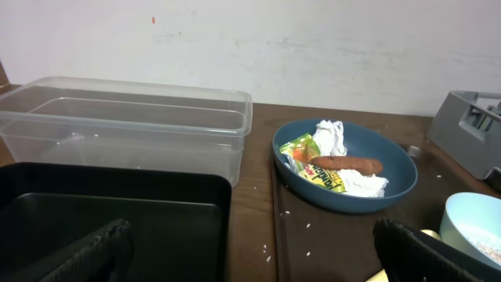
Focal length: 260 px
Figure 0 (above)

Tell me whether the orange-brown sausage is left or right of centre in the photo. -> Right.
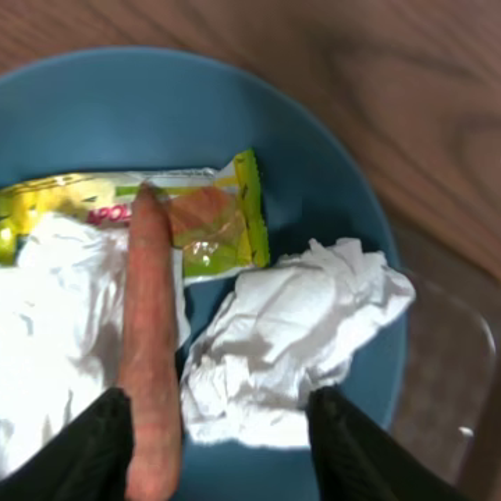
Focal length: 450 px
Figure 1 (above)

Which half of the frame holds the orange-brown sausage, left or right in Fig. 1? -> Left.
